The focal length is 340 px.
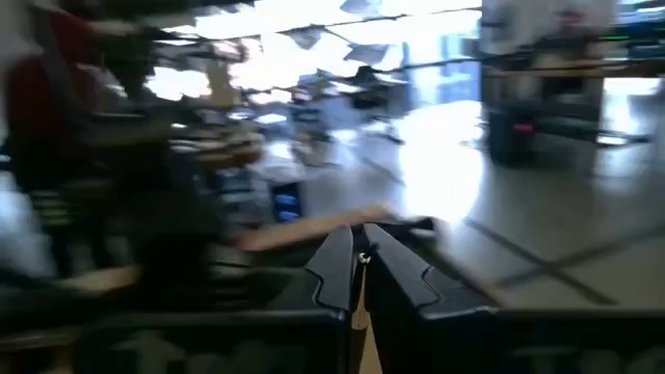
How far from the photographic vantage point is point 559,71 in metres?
2.854

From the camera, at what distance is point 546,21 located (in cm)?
318.5

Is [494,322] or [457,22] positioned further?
[457,22]

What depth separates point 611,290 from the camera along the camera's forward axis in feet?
5.030

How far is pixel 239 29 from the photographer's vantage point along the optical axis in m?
3.868

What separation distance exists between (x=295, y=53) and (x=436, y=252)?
401.6 cm

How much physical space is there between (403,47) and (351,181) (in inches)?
87.75

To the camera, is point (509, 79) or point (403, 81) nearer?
point (509, 79)

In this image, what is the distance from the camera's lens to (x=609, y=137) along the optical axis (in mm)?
2827

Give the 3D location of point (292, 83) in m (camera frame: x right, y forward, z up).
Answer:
(-0.468, 4.173, 1.245)

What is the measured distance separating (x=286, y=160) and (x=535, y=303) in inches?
117.14

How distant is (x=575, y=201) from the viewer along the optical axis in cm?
236.6

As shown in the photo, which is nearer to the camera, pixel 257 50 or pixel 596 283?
pixel 596 283

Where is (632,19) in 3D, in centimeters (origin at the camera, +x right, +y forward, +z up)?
(248.7, 275.9, 136.0)

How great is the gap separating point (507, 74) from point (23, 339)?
12.764ft

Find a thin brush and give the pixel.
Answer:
(362,258)

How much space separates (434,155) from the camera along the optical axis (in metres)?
3.790

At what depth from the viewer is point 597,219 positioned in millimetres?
2098
